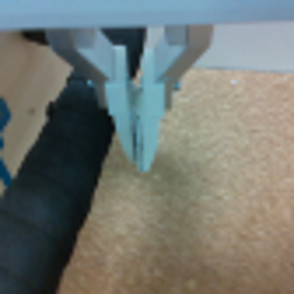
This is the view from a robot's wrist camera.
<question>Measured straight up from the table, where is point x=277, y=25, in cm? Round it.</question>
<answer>6 cm.</answer>
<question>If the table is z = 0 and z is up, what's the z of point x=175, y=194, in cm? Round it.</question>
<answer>0 cm.</answer>
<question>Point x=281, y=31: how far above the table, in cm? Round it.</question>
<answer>5 cm.</answer>
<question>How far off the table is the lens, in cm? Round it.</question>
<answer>26 cm.</answer>
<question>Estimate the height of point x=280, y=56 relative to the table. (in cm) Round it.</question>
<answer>2 cm.</answer>
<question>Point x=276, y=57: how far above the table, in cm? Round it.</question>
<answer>2 cm.</answer>
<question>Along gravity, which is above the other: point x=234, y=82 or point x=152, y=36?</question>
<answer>Point x=152, y=36.</answer>
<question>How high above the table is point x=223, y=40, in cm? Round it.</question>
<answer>4 cm.</answer>
